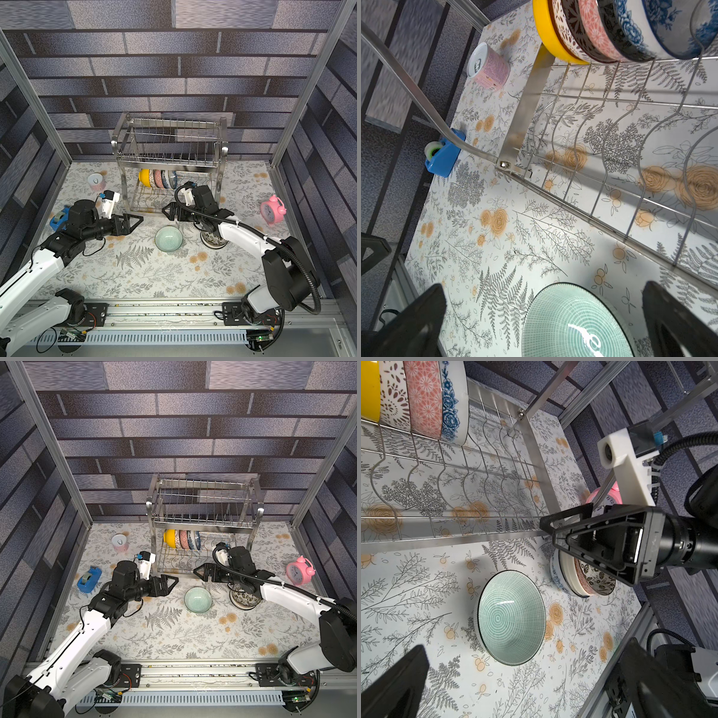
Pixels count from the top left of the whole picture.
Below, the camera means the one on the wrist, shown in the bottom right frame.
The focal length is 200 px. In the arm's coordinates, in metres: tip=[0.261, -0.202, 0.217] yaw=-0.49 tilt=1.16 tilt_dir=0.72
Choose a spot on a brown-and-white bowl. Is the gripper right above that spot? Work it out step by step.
Brown-and-white bowl: pixel (393, 395)
Where the gripper would land: (412, 664)
Gap right in the image ~ -0.110 m
Gap up in the image ~ 0.234 m
Image right, in the arm's axes = (cos(yaw), sin(yaw)) = (cos(-0.49), sin(-0.49)) = (0.882, -0.471)
Image up, in the arm's axes = (-sin(yaw), cos(yaw)) = (0.471, 0.882)
Move = gap right * image right + gap up * image up = -0.110 * (0.882, -0.471) + 0.234 * (0.471, 0.882) = (0.013, 0.258) m
Goal = tip + move = (0.261, -0.202) + (0.013, 0.258) = (0.274, 0.056) m
Length of the move = sqrt(0.013**2 + 0.258**2) = 0.258 m
Lined up (within 0.02 m)? 0.258 >= 0.02, so no
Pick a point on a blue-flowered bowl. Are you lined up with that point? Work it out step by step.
Blue-flowered bowl: pixel (450, 407)
Where the gripper would land: (412, 664)
Gap right in the image ~ -0.057 m (as if seen from straight overhead; perspective puts the point's pixel right of the landing spot)
Gap up in the image ~ 0.266 m
Image right, in the arm's axes = (cos(yaw), sin(yaw)) = (cos(-0.49), sin(-0.49)) = (0.882, -0.471)
Image up, in the arm's axes = (-sin(yaw), cos(yaw)) = (0.471, 0.882)
Move = gap right * image right + gap up * image up = -0.057 * (0.882, -0.471) + 0.266 * (0.471, 0.882) = (0.075, 0.261) m
Goal = tip + move = (0.261, -0.202) + (0.075, 0.261) = (0.336, 0.059) m
Length of the move = sqrt(0.075**2 + 0.261**2) = 0.272 m
Lined up (within 0.02 m)? 0.272 >= 0.02, so no
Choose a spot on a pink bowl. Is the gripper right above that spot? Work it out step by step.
Pink bowl: pixel (423, 398)
Where the gripper would land: (412, 664)
Gap right in the image ~ -0.085 m (as if seen from straight overhead; perspective puts the point's pixel right of the landing spot)
Gap up in the image ~ 0.249 m
Image right, in the arm's axes = (cos(yaw), sin(yaw)) = (cos(-0.49), sin(-0.49)) = (0.882, -0.471)
Image up, in the arm's axes = (-sin(yaw), cos(yaw)) = (0.471, 0.882)
Move = gap right * image right + gap up * image up = -0.085 * (0.882, -0.471) + 0.249 * (0.471, 0.882) = (0.042, 0.260) m
Goal = tip + move = (0.261, -0.202) + (0.042, 0.260) = (0.303, 0.058) m
Length of the move = sqrt(0.042**2 + 0.260**2) = 0.263 m
Lined up (within 0.02 m)? 0.263 >= 0.02, so no
